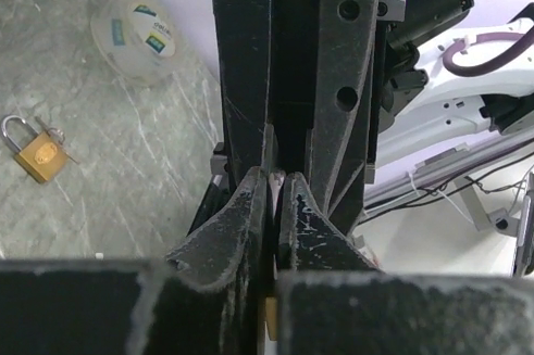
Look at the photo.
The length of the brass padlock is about 2.4 inches.
